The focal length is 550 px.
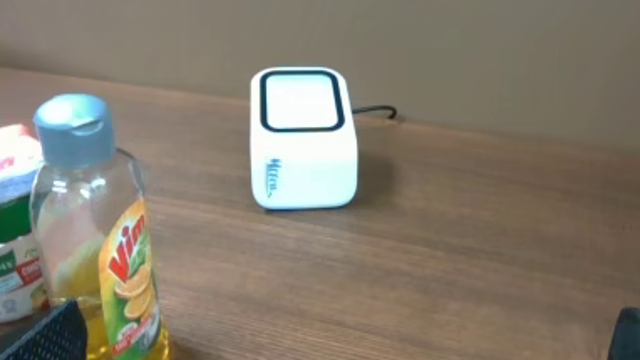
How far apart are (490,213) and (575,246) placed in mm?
73

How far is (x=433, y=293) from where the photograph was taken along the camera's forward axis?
14.88 inches

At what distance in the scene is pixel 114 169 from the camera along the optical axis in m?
0.26

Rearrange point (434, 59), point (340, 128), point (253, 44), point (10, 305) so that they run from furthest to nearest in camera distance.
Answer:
point (253, 44) > point (434, 59) > point (340, 128) > point (10, 305)

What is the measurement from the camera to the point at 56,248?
258 millimetres

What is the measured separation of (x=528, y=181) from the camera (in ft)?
1.67

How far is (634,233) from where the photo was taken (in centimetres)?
43.8

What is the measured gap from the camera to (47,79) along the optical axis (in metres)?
0.73

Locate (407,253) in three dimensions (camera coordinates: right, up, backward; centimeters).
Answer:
(6.7, -5.5, -41.6)

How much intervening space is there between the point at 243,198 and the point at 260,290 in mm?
122

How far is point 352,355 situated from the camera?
0.33m

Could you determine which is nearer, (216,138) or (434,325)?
(434,325)

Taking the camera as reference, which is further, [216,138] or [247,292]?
[216,138]

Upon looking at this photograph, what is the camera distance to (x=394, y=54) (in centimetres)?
59.4

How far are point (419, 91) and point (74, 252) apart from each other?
43.7 centimetres

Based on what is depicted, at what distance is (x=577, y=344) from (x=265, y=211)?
254 mm

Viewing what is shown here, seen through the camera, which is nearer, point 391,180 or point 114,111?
point 391,180

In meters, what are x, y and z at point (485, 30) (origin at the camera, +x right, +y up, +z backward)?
(0.173, 0.156, -0.550)

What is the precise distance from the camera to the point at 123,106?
65.8 cm

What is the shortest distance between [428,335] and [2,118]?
0.54 meters

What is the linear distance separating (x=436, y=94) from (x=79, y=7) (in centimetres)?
46.4

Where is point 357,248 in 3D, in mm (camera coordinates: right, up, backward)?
(30, -52, -423)

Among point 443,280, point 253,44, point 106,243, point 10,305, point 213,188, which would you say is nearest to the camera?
point 106,243
